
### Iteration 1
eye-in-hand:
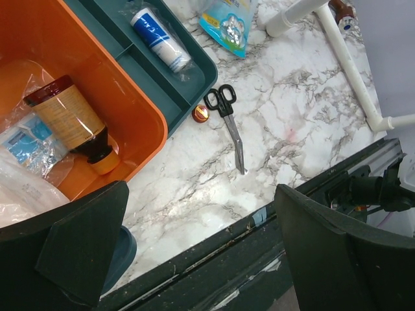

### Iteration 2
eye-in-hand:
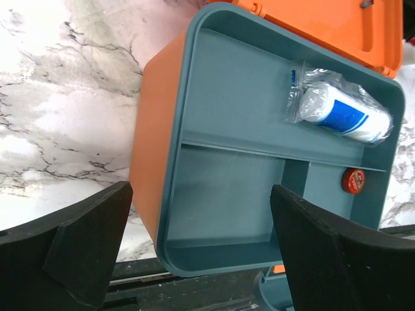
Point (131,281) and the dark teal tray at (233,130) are 0.21 m apart.
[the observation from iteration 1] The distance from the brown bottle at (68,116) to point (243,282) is 0.33 m.
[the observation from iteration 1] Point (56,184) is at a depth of 0.25 m.
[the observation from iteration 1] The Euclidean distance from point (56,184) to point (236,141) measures 0.26 m.
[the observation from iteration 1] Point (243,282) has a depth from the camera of 0.39 m.
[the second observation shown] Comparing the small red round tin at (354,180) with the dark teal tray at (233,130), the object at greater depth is the small red round tin.
